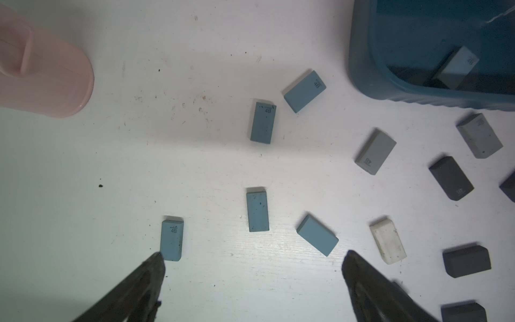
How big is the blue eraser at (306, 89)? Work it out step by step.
Physical size ≈ 4.6 cm
Opposite edges: (289, 105), (320, 78)
Size in pixels = √((320 − 289)² + (105 − 78)²) = 41 px
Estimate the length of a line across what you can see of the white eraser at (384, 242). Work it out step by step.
Physical size ≈ 2.7 cm
Opposite edges: (377, 245), (398, 237)
Size in pixels = √((398 − 377)² + (245 − 237)²) = 22 px
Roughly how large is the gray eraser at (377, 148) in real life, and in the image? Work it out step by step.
Physical size ≈ 4.6 cm
Opposite edges: (363, 169), (387, 135)
Size in pixels = √((387 − 363)² + (169 − 135)²) = 42 px
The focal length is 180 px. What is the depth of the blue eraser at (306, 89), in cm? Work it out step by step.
Depth = focal length × physical size ÷ size in pixels = 180 × 4.6 ÷ 41 = 20.2 cm
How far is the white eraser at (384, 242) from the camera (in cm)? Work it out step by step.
Depth = focal length × physical size ÷ size in pixels = 180 × 2.7 ÷ 22 = 22.1 cm
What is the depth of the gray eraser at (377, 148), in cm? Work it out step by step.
Depth = focal length × physical size ÷ size in pixels = 180 × 4.6 ÷ 42 = 19.7 cm
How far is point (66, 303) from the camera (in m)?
0.237
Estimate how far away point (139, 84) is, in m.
0.227
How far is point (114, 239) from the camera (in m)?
0.233
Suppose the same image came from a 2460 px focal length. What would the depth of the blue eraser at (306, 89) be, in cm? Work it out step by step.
Depth = focal length × physical size ÷ size in pixels = 2460 × 4.6 ÷ 41 = 276.0 cm
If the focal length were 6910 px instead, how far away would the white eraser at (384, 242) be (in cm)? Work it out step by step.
Depth = focal length × physical size ÷ size in pixels = 6910 × 2.7 ÷ 22 = 848.0 cm
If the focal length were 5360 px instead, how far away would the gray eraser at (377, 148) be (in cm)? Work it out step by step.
Depth = focal length × physical size ÷ size in pixels = 5360 × 4.6 ÷ 42 = 587.0 cm
